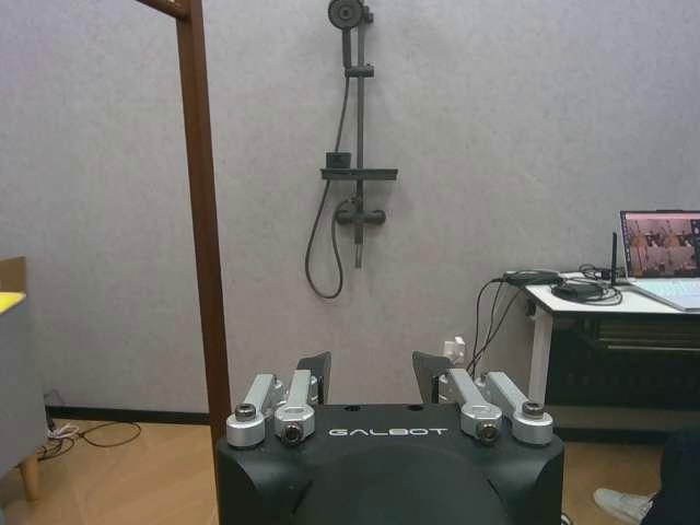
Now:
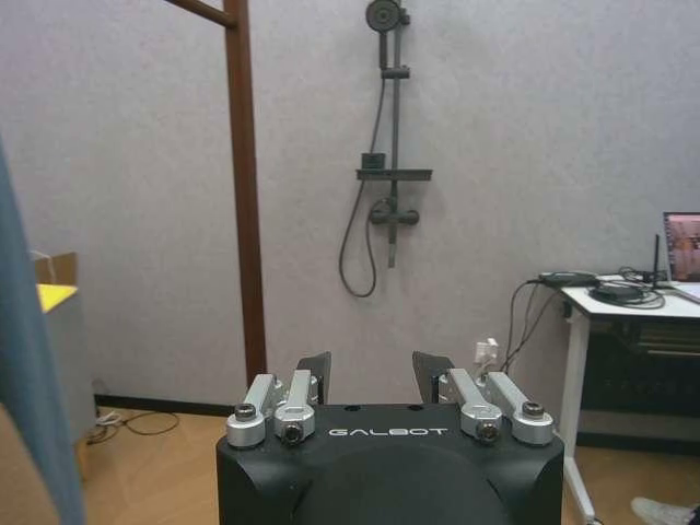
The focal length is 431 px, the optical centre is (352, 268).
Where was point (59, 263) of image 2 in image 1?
[6, 268]
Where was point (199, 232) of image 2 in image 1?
[159, 234]
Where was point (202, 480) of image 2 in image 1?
[165, 492]
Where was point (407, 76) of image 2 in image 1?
[371, 74]
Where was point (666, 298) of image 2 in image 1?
[624, 294]
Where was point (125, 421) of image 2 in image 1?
[82, 433]
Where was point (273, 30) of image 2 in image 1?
[234, 25]
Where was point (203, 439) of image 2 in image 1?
[168, 448]
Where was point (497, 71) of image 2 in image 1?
[460, 71]
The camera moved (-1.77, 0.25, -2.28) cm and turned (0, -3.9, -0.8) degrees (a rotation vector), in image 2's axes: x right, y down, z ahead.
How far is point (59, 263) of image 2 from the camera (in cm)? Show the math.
Match in image 1: (6, 268)
Lens distortion: small
Without the rotation = (6, 268) rotated by (0, 3.9, 0.8) degrees = (52, 264)
Parallax in x = 52 - 59 = -7 px, too small to triangulate
Depth: about 188.2 cm
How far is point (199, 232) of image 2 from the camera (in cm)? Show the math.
Match in image 1: (159, 234)
Lens distortion: small
Without the rotation = (159, 234) rotated by (0, 3.9, 0.8) degrees = (194, 233)
Parallax in x = 194 - 199 = -5 px, too small to triangulate
Depth: about 183.4 cm
